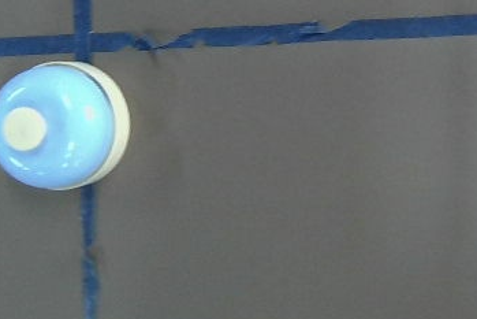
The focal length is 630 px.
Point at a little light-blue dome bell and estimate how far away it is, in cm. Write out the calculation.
Location: (58, 125)
Edges: (58, 62), (58, 189)
Size in pixels = 189 - 62 = 127 px
Real size: about 6.1 cm
Depth = focal length * real size / size in pixels = 630 * 6.1 / 127 = 30.3 cm
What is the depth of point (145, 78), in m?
0.325
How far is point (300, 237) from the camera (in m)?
0.312
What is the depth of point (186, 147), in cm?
32.1
